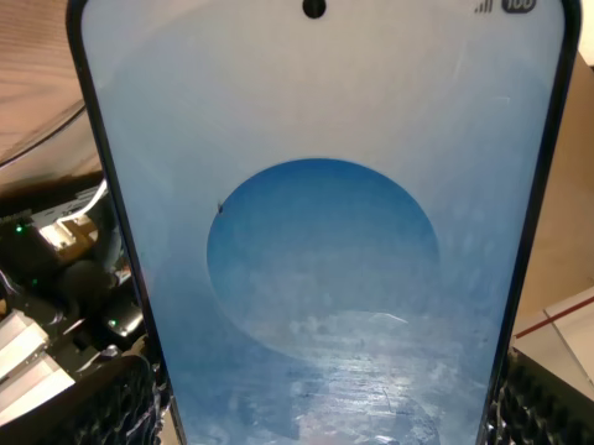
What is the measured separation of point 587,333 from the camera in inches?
94.78

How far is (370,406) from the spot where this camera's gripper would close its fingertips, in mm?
14

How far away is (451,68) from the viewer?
6.3 centimetres

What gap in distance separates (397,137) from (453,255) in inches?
1.01

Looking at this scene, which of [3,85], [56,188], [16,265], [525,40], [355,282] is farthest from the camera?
[56,188]

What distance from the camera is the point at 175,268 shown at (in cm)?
8.4

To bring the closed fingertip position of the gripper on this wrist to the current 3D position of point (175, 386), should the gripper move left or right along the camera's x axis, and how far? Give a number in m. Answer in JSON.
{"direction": "left", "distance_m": 0.036}

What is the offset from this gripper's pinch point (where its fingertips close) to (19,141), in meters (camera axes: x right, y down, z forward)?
(-0.262, -0.109, 0.296)

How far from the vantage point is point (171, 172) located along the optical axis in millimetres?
77

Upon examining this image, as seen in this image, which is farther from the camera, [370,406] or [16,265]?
[16,265]

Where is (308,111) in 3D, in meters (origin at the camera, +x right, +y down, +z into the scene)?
(0.002, -0.019, 0.069)

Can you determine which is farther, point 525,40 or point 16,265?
point 16,265

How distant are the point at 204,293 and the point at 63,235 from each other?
1.636 feet

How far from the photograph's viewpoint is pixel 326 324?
8.6 cm

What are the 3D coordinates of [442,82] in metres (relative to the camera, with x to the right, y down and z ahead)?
(0.024, -0.023, 0.064)

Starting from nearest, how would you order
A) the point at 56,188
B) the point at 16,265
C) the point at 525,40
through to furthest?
the point at 525,40 → the point at 16,265 → the point at 56,188

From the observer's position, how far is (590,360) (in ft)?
7.49

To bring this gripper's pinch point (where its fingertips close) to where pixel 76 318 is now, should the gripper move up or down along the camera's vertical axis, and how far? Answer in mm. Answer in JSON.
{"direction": "down", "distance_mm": 73}

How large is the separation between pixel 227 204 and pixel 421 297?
43mm

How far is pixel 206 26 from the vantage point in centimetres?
6.5

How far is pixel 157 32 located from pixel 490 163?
6.0 cm

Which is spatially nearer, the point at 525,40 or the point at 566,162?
the point at 525,40

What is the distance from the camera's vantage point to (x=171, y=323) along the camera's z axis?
0.09 meters

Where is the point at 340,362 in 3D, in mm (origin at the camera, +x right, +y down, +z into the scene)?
(10, 31, 89)

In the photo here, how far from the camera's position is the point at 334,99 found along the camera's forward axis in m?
0.07

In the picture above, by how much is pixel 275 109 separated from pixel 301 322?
4.4cm
